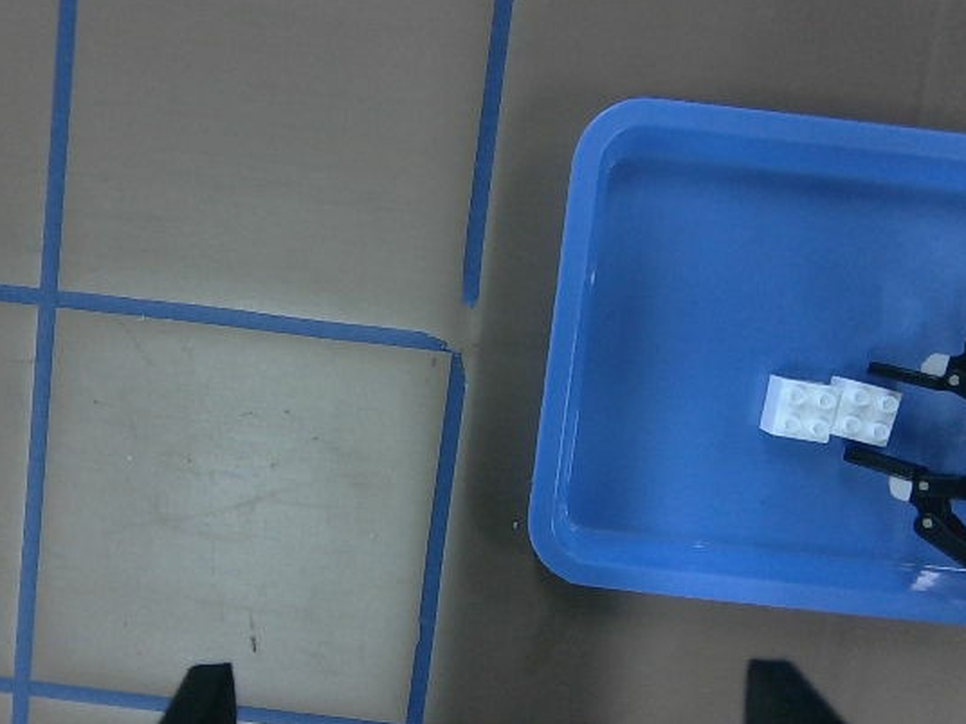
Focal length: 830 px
Q1. To shove the shallow blue plastic tray @ (x=743, y=245) toward the middle of the image, which side of it do you press on, left or right?
A1. right

Q2. To move the block @ (x=799, y=407) away from the middle of the image, do I slide it right or left?
A2. right

